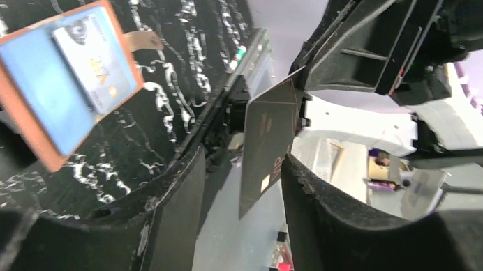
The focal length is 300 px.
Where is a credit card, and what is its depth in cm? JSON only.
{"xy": [93, 59], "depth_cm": 28.9}
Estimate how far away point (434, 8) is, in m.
0.196
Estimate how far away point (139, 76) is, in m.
0.357
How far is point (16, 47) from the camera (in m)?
0.214
